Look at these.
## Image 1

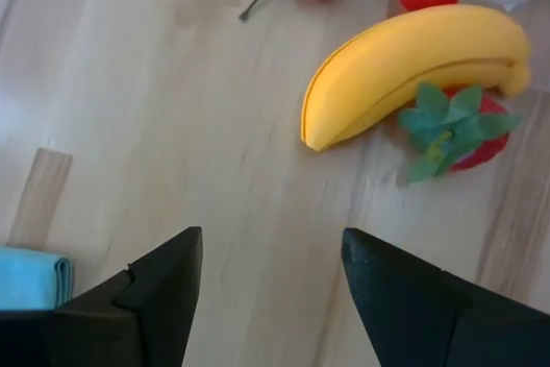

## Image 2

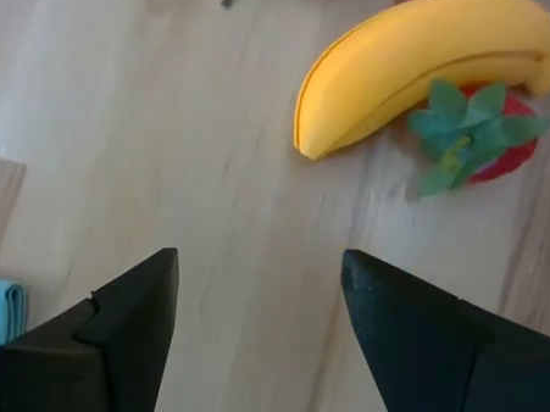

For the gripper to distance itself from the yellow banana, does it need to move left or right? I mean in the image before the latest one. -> left
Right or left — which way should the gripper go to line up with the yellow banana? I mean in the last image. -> right
